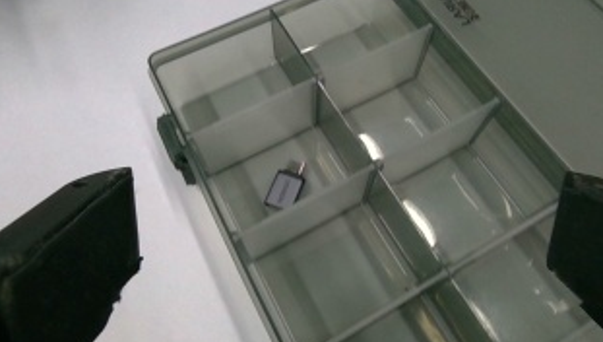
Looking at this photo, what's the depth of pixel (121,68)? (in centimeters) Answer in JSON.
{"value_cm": 24.5}
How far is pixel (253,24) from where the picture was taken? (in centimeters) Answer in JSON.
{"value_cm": 20.5}
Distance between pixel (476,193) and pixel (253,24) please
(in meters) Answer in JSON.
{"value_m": 0.137}
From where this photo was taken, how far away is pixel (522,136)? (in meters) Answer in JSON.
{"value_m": 0.181}
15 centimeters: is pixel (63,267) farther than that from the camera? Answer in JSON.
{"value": false}
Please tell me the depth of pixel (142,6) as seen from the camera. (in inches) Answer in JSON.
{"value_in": 10.4}
